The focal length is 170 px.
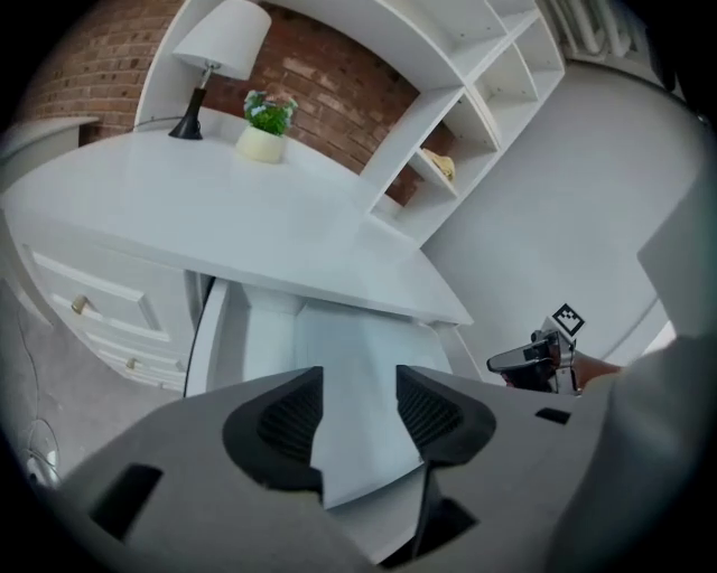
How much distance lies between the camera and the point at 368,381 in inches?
8.10

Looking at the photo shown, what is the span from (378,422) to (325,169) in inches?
28.69

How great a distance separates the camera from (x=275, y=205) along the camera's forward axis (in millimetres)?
247

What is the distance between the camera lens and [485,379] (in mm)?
579

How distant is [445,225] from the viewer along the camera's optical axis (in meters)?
0.926

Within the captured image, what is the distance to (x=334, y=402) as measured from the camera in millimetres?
164

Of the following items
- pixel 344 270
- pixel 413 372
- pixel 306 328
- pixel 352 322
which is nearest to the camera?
pixel 413 372

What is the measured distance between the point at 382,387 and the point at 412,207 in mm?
732

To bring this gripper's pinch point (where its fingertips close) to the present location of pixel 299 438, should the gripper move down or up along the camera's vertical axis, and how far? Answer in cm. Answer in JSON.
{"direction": "down", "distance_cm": 2.3}

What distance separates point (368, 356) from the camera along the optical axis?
0.233 meters

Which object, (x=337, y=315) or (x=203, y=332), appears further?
(x=337, y=315)

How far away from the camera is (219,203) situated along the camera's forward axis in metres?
0.172

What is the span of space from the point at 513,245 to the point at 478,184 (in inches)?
17.54

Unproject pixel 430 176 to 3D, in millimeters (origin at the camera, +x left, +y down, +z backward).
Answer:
(-270, -414, -542)

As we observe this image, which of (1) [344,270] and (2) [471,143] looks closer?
(1) [344,270]

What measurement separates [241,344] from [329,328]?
0.123 m

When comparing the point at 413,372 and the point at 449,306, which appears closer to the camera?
the point at 413,372

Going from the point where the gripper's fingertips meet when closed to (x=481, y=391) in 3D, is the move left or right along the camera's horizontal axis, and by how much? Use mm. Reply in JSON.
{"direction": "right", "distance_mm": 40}

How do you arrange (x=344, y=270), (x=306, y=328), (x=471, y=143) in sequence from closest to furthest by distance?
(x=306, y=328) < (x=344, y=270) < (x=471, y=143)

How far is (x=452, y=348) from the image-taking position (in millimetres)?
436

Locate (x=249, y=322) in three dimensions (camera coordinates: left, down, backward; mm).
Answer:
(159, 53, -219)

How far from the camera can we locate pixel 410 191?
763 millimetres

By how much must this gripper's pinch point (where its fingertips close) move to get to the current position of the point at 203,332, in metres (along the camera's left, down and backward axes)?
(0.145, -0.012, -0.006)

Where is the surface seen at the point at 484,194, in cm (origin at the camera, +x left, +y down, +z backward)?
(-69.7, -51.2, -74.2)

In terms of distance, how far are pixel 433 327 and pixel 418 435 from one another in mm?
480

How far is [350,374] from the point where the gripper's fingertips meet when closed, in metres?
0.107

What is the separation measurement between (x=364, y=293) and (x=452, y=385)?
0.541 feet
